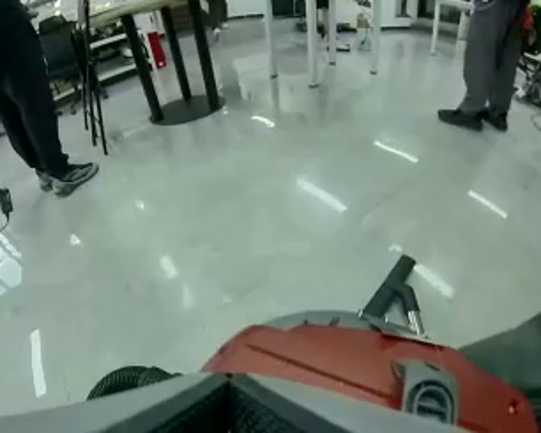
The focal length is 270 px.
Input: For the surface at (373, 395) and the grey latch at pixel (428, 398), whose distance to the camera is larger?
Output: surface at (373, 395)
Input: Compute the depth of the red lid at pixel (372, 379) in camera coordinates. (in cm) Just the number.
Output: 16.1
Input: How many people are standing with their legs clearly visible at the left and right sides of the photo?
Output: Two people are standing there, one on each side.
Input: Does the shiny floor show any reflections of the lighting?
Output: Yes, bright streaks of light are reflected across the floor.
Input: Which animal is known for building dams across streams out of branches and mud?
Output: Beavers are known for building dams out of branches and mud.
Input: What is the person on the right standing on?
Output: The shiny pale floor
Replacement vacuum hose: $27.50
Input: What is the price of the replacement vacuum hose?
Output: The replacement vacuum hose costs $27.50.
